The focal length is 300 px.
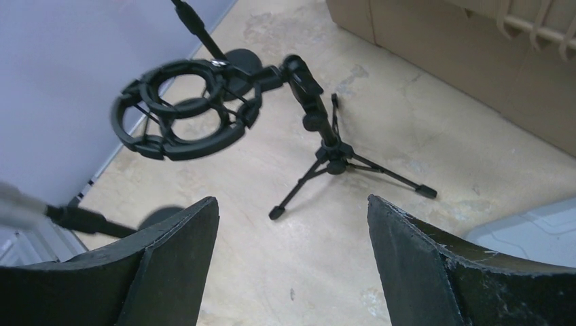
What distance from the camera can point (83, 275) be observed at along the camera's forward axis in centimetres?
5.5

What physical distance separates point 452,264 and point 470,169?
309mm

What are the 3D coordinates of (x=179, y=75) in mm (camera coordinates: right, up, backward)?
(-81, 65, -208)

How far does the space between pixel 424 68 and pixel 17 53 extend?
0.607m

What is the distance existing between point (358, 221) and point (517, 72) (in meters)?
0.215

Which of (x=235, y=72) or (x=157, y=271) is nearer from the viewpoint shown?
(x=157, y=271)

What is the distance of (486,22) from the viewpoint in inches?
9.70

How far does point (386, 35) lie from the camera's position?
40.2 cm

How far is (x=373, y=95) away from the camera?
41.6 cm

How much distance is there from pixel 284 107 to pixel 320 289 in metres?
0.269

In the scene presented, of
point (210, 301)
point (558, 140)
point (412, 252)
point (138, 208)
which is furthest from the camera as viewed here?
point (138, 208)

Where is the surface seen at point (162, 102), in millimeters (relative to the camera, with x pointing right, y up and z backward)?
(-86, 42, -192)

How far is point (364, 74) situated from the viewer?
1.434 feet

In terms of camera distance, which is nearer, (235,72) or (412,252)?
(412,252)

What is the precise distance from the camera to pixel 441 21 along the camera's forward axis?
293 mm

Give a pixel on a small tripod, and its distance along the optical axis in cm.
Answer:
[180, 109], 18.1 cm

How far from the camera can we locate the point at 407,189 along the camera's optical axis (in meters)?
0.347

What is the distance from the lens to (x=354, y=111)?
1.367ft
